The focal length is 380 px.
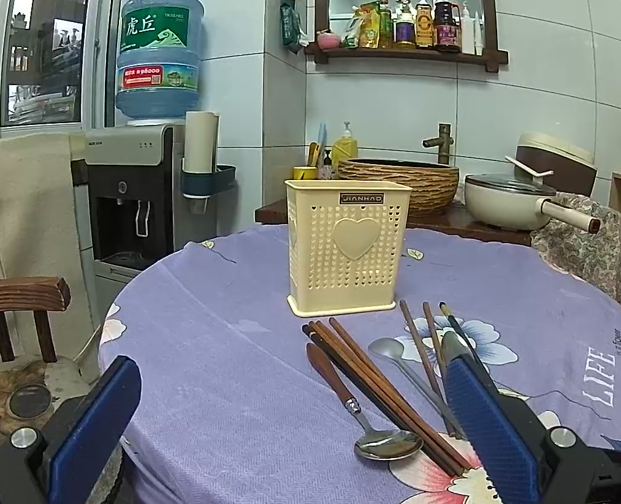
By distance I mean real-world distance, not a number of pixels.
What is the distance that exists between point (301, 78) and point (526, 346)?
4.178ft

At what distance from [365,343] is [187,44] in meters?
0.970

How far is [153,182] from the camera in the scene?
92.5 cm

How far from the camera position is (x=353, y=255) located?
436mm

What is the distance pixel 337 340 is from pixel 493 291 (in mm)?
282

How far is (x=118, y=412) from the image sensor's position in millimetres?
87

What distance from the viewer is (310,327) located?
41.1 centimetres

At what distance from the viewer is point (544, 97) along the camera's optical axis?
1.150m

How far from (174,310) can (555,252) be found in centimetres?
93.8

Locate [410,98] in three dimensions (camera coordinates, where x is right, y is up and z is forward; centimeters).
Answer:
(38.3, 57.7, 131.0)

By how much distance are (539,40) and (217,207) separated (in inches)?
54.05

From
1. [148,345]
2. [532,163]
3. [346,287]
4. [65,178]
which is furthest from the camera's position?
[532,163]

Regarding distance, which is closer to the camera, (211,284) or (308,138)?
(211,284)

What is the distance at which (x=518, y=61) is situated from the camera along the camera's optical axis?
1.141 meters

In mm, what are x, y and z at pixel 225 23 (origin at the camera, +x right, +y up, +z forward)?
(-264, 731, 1023)

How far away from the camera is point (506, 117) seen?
122.0 centimetres

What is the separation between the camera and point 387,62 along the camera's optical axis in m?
1.294

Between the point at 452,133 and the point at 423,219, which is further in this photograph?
the point at 452,133

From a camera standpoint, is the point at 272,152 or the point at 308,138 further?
the point at 308,138

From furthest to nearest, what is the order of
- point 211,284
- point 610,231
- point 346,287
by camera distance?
point 610,231
point 211,284
point 346,287

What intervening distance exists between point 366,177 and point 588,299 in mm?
689

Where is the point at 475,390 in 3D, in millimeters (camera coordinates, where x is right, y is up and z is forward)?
(44, -37, 89)

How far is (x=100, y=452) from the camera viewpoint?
0.073 metres
